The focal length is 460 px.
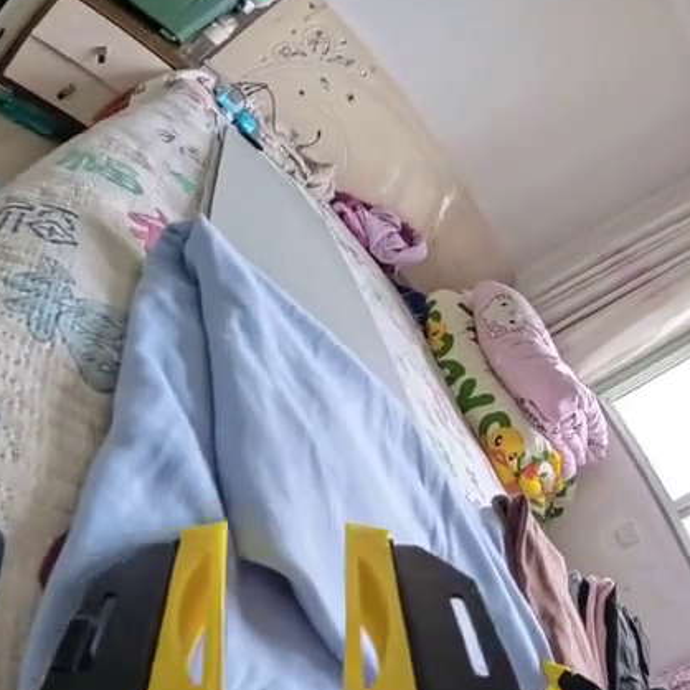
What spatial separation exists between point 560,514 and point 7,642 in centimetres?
216.1

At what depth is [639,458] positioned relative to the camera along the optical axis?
1867mm

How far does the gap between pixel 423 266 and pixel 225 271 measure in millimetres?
2293

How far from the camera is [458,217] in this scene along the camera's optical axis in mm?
2568

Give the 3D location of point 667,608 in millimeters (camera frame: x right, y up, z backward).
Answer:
(1291, -864, -1344)

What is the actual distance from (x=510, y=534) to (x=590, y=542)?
139.0 centimetres

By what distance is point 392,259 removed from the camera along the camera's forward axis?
2.213 m

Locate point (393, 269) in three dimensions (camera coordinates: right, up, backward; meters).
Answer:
(0.236, 0.370, -2.310)

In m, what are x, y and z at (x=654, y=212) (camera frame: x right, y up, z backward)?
(1.763, 0.905, -2.433)

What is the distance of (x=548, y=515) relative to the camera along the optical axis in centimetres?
181.9

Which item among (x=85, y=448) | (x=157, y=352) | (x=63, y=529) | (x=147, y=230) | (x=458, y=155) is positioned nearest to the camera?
(x=63, y=529)

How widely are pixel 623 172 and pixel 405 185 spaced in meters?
1.320

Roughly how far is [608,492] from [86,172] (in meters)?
2.126

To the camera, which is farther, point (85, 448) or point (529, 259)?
point (529, 259)

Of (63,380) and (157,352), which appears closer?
(63,380)

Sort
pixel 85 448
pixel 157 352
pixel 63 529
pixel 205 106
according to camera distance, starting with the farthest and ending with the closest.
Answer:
pixel 205 106 → pixel 157 352 → pixel 85 448 → pixel 63 529

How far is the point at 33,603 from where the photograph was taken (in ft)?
0.333

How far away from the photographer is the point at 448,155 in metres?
2.371

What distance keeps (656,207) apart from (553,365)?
65.02 inches

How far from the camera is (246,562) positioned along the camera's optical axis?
0.179 meters

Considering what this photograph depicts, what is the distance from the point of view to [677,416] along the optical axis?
2.044m

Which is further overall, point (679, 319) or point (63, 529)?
point (679, 319)

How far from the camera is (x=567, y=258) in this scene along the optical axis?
2.649 metres
